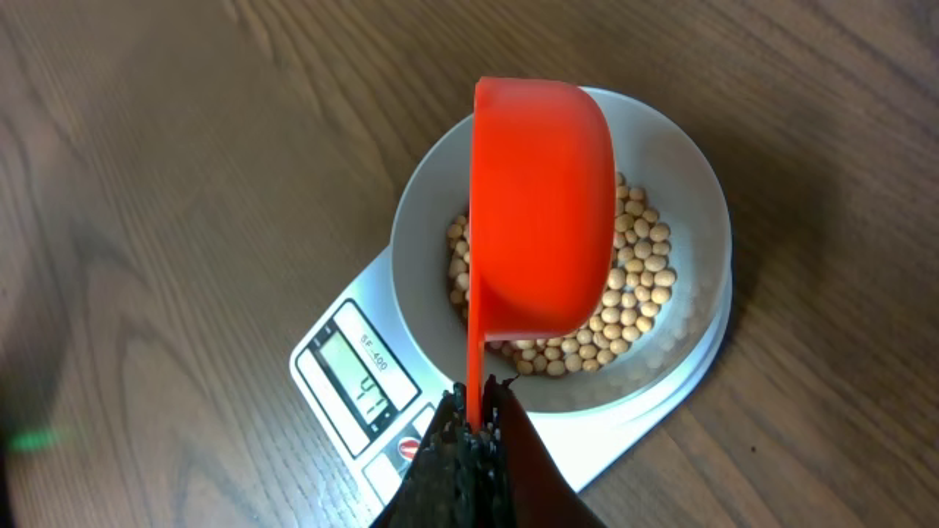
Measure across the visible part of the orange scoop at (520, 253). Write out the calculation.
Real span ≈ 2.9 cm
Opposite edges: (472, 253), (610, 255)
Span in pixels = √((610 − 472)² + (255 − 253)²) = 138 px
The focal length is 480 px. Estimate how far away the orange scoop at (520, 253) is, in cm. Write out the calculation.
Distance = focal length × real span / span in pixels = 480 × 2.9 / 138 = 10.1 cm
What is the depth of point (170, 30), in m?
0.40
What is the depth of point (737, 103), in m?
0.24
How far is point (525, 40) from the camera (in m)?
0.28
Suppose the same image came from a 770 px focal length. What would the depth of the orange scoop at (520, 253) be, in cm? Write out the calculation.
Distance = focal length × real span / span in pixels = 770 × 2.9 / 138 = 16.2 cm
